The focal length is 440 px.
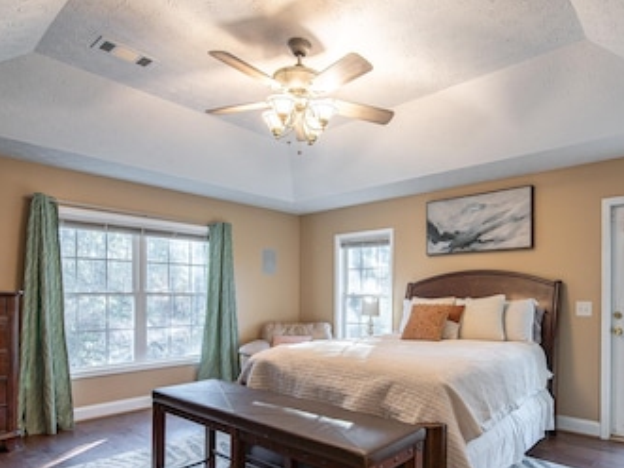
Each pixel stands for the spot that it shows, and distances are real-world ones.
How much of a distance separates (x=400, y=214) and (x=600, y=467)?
3.22 meters

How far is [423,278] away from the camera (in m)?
4.71

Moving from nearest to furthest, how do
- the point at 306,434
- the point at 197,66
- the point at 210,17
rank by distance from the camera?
the point at 306,434
the point at 210,17
the point at 197,66

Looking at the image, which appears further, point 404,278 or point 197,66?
point 404,278

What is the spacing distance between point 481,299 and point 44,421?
4.07 metres

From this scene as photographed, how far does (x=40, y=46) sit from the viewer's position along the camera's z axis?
3.49 m

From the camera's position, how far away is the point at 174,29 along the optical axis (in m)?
3.09

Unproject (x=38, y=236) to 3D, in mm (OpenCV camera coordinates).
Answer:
(-2323, 84, 4266)

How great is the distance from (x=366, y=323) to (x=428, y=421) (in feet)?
11.1

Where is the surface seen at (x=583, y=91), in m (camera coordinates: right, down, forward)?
(1.97, -1.00, 3.04)

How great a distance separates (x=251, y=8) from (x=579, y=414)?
3953mm

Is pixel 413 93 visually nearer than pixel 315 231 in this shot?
Yes

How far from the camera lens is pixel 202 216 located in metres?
5.42

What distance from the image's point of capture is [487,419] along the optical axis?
227 centimetres

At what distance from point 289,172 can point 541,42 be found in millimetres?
3141

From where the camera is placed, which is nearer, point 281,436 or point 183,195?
point 281,436

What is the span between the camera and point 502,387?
2.49 m

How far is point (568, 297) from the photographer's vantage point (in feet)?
11.8

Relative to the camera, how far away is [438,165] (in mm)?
4104

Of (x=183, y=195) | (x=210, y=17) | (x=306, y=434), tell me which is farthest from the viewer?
(x=183, y=195)

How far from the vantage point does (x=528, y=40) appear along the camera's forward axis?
284 cm

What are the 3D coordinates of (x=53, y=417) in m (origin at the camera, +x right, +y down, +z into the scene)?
(-2.20, 1.65, 4.00)

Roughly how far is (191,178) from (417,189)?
91.6 inches
